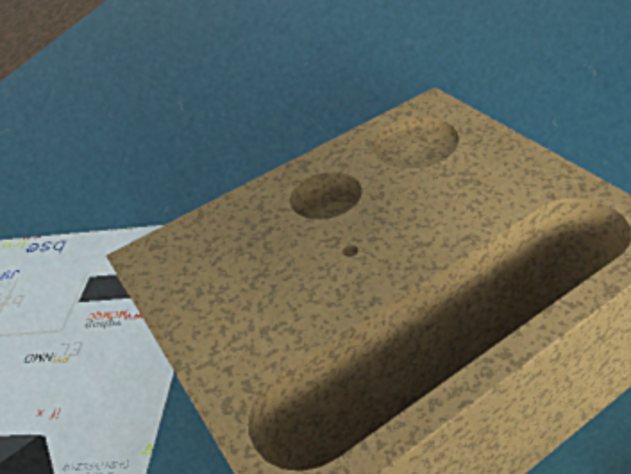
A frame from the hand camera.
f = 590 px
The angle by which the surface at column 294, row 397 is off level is 90 degrees.
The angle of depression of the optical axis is 41 degrees.
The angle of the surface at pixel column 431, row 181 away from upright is 90 degrees.
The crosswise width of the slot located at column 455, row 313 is 3.0 cm.
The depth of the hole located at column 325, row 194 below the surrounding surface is 1.4 cm.
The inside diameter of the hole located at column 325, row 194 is 2.5 cm.
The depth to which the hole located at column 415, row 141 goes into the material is 0.4 cm.
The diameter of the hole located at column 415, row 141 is 3.2 cm.
